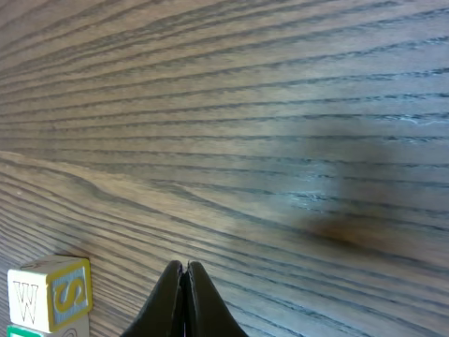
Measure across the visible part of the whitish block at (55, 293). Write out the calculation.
Real span ≈ 4.2 cm
Endpoints: (8, 296), (90, 291)
Apparent span = sqrt((90 - 8)^2 + (296 - 291)^2) = 82 px
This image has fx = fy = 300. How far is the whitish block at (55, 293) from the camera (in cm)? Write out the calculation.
Depth = focal length * real span / apparent span = 300 * 4.2 / 82 = 15.4 cm
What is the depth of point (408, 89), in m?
0.10
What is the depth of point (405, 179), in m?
0.10
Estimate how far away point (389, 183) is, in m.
0.10
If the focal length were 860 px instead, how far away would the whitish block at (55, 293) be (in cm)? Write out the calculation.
Depth = focal length * real span / apparent span = 860 * 4.2 / 82 = 44.0 cm
